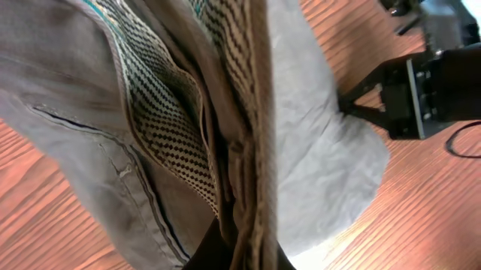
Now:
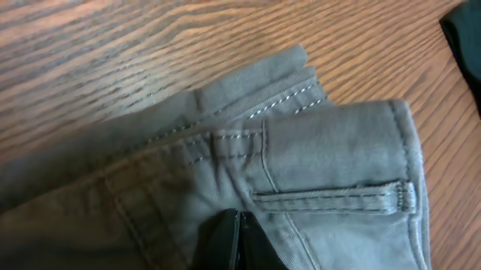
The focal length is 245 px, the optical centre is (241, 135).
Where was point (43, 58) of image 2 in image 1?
out of view
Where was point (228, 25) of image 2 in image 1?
out of view
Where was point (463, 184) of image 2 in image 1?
[391, 37]
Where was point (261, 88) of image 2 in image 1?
out of view
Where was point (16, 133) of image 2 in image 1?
out of view
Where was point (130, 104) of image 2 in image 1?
out of view
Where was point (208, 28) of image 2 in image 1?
out of view
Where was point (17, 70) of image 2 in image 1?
out of view
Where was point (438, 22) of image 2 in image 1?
out of view
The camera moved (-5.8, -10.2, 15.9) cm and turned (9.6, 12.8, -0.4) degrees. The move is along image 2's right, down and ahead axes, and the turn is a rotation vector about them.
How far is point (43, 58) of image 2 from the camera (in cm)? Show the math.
In image 1: out of view, so can't triangulate
Estimated depth ≈ 8.1 cm
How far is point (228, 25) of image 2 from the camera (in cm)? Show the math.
In image 1: out of view, so can't triangulate
Estimated depth ≈ 11.0 cm
